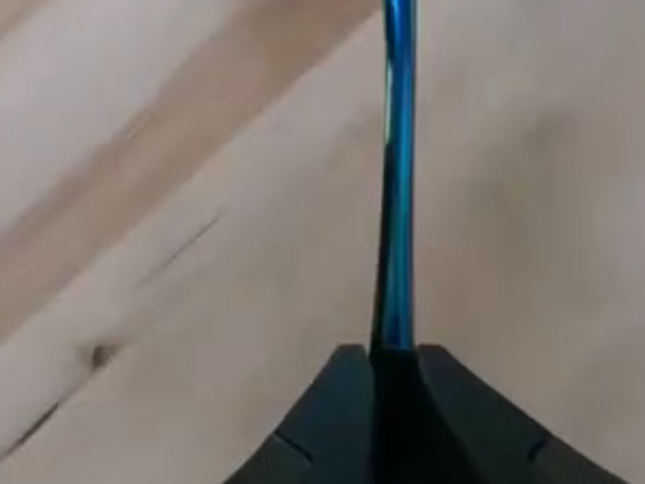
The picture puts the surface at [566, 35] at a depth of 0.150 m.
In this image, the depth of the surface at [266, 118] is roughly 0.156 m.
The camera sees the surface at [236, 127] at a depth of 0.156 m.
The camera's distance to the surface at [226, 279] comes out to 0.152 m.
Checking the surface at [519, 435] against the surface at [545, 178], the farther from the camera turns out to be the surface at [545, 178].
The surface at [41, 482] sits 0.151 m from the camera.
